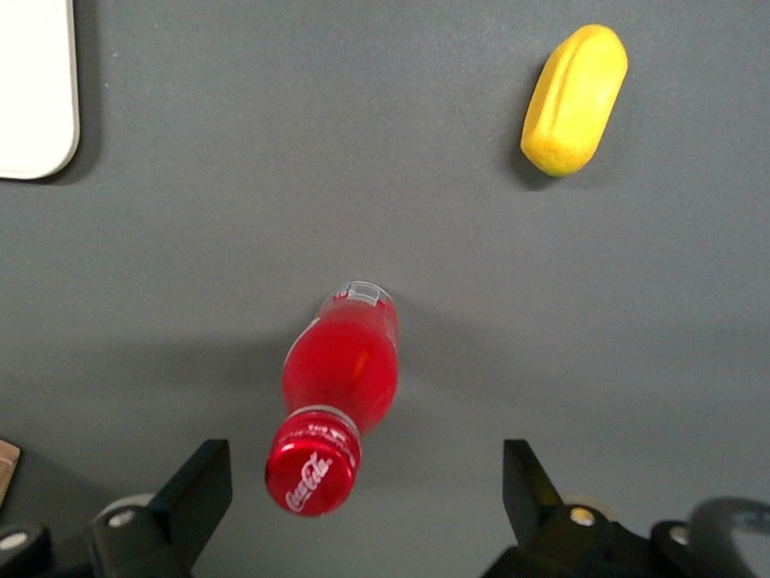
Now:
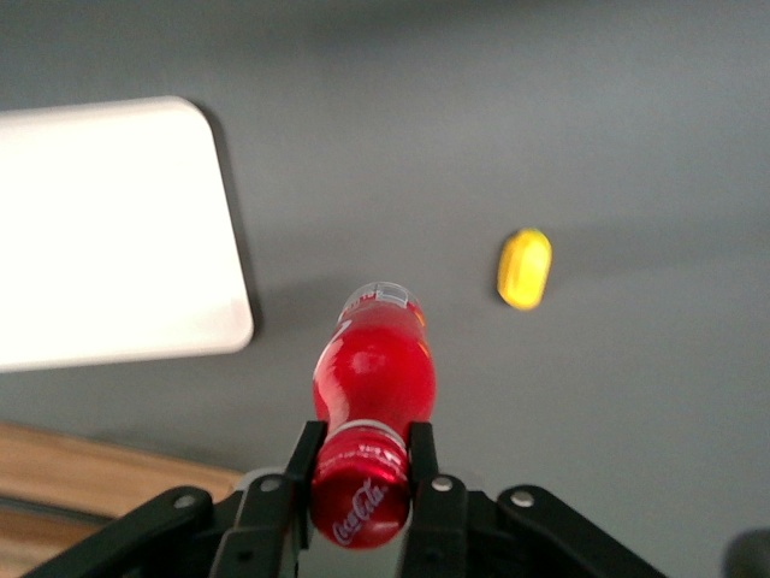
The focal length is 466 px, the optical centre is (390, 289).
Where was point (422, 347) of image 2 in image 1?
moved
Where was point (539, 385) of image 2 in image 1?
[566, 355]
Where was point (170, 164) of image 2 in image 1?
out of view
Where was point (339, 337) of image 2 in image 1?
moved
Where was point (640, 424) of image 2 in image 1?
[728, 461]
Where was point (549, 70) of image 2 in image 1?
out of view
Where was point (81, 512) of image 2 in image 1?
out of view
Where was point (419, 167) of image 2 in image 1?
out of view
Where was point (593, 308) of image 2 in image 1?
[676, 222]
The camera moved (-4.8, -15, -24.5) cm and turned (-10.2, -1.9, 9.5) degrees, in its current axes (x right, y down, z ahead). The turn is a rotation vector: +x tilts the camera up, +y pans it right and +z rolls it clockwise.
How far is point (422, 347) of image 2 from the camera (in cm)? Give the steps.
In image 1: it moved, so can't triangulate
Depth by eye ≈ 19.0 cm
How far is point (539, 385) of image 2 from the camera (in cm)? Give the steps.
In image 1: (566, 355)
Lens distortion: small
Without the rotation = (566, 355) rotated by (10.2, 1.9, -9.5) degrees = (585, 241)
Parallax in y = 241 - 385 = -144 px
Pixels from centre = 241 - 289 = -48 px
Depth = (focal length · move down - pixels from centre · move ahead) / parallax = (466 · (-15) - (-48) · (-24.5)) / (-144) = (-6990 - 1176) / (-144) = -8166 / (-144) = 56.7 cm
